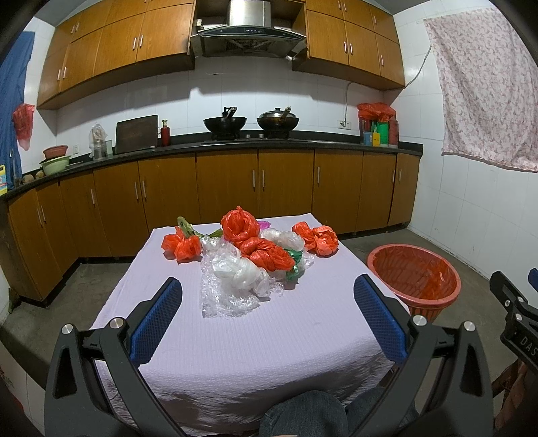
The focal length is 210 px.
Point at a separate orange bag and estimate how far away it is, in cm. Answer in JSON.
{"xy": [239, 225], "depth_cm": 40.2}
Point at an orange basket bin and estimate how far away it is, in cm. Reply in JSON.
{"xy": [426, 282], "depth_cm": 47.2}
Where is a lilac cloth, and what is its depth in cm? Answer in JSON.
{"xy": [217, 372], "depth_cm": 21.5}
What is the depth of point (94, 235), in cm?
111.6
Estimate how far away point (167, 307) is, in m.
0.09
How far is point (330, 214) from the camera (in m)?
1.48
